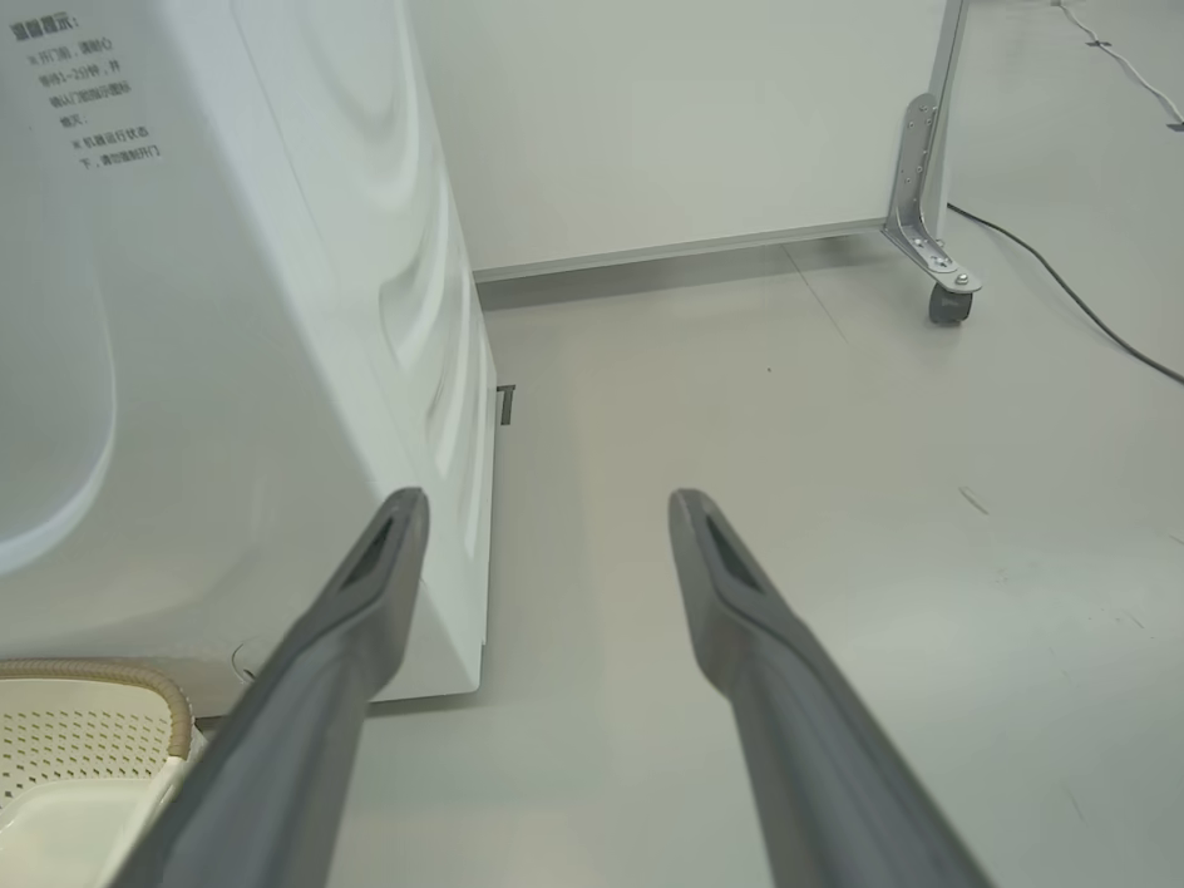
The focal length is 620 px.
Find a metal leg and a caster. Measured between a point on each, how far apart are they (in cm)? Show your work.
Metal leg: at (906, 230), depth: about 78.9 cm
Caster: at (951, 302), depth: about 71.8 cm
Gap in the image plane: about 11.2 cm
Depth gap = 78.9 - 71.8 = 7.1 cm
Total distance = sqrt(gap in the image plane^2 + depth gap^2) = sqrt(11.2^2 + 7.1^2) = 13.3 cm
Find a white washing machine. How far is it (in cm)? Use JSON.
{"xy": [169, 361], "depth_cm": 25.1}
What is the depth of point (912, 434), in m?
0.619
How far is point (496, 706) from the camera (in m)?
0.469
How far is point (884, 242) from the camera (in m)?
0.901
